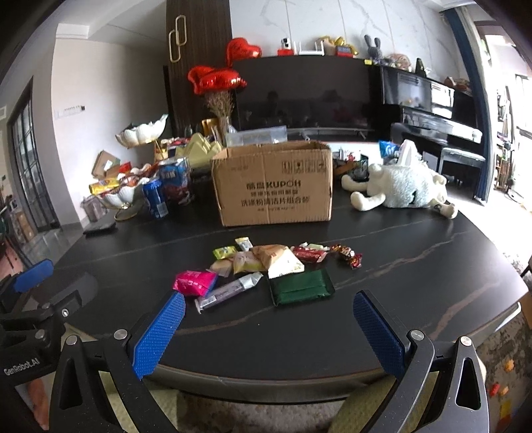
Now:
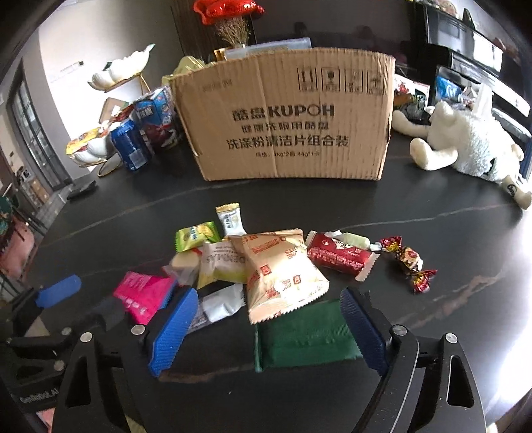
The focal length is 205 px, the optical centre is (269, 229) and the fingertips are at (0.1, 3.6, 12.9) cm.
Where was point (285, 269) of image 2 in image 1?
[283, 255]
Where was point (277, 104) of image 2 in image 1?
[271, 180]
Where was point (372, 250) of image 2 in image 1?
[324, 250]
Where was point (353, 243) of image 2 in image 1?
[314, 247]
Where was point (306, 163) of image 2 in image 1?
[286, 214]
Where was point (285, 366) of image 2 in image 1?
[287, 301]
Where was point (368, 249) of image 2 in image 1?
[322, 250]
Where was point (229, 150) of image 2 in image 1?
[242, 206]
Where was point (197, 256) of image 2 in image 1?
[229, 262]
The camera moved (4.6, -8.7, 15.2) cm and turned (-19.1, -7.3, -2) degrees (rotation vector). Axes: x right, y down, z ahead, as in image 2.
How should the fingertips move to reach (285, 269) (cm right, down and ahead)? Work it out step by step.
Same point in image 1: (283, 255)
Lens distortion: small
Corrected for the turn = (283, 255) rotated by (19.1, 7.3, 2) degrees = (311, 187)
Parallax in y = 187 - 269 = -82 px
Pixels from centre = 187 - 229 = -42 px
Depth = (focal length * move down - pixels from centre * move ahead) / parallax = (205 * (-8.7) - (-42) * 15.2) / (-82) = (-1783.5 - (-638.4)) / (-82) = -1145.1 / (-82) = 14.0 cm
Right of the camera = (x - centre x) * depth / focal length = (285 - 269) * 14.0 / 205 = 1.1 cm
Down from the camera = (y - centre y) * depth / focal length = (269 - 229) * 14.0 / 205 = 2.7 cm
From the fingertips = (right, down, depth) - fingertips = (1.1, 2.7, 14.0) - (0.1, 3.6, 12.9) = (1.0, -0.9, 1.1) cm
Between the fingers? maybe
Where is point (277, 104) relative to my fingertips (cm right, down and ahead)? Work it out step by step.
Same point in image 1: (271, 180)
Lens distortion: large, but it mostly cancels out here
Corrected for the turn = (271, 180) rotated by (19.1, 7.3, 2) degrees = (303, 98)
Parallax in x = 303 - 277 = 26 px
Pixels from centre = 303 - 269 = 34 px
Depth = (focal length * move right - pixels from centre * move ahead) / parallax = (205 * 4.6 - 34 * 15.2) / 26 = (943 - 516.8) / 26 = 426.2 / 26 = 16.4 cm
Right of the camera ≈ 0.8 cm
Down from the camera ≈ -11.5 cm
From the fingertips = (right, down, depth) - fingertips = (0.8, -11.5, 16.4) - (0.1, 3.6, 12.9) = (0.7, -15.1, 3.5) cm
Between the fingers? no
